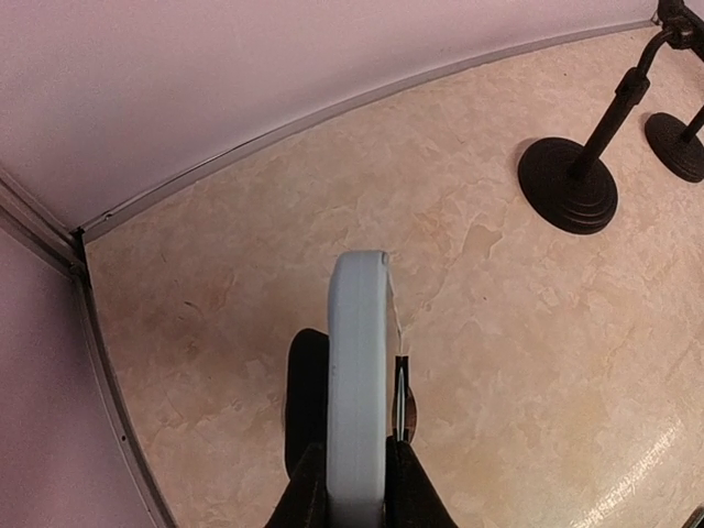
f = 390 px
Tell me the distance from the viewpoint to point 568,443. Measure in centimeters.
around 25.0 centimeters
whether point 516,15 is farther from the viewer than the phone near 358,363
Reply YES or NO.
YES
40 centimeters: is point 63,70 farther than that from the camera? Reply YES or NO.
NO
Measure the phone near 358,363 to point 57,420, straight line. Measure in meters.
around 0.293 meters
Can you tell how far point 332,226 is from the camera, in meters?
around 0.332 meters
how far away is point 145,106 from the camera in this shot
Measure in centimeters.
around 29.1 centimeters
